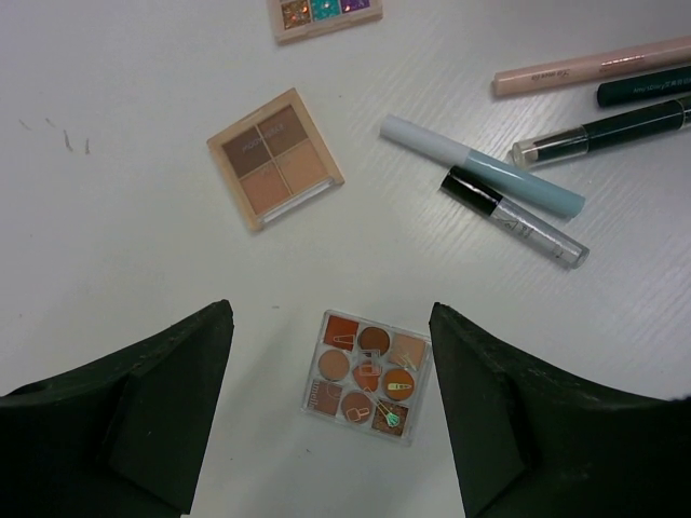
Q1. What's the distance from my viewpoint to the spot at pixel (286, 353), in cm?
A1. About 27.0 cm.

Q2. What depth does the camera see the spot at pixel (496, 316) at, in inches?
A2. Approximately 9.8 in.

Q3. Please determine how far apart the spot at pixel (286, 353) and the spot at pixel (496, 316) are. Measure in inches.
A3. Roughly 5.2 in in a straight line.

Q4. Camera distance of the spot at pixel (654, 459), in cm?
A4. Estimated at 4.6 cm.

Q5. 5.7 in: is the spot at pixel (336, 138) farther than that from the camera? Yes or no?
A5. Yes

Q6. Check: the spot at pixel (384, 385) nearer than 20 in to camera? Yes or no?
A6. Yes

